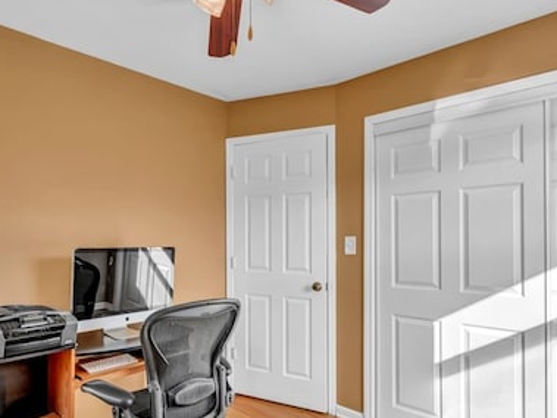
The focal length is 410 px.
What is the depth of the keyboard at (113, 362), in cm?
224.8
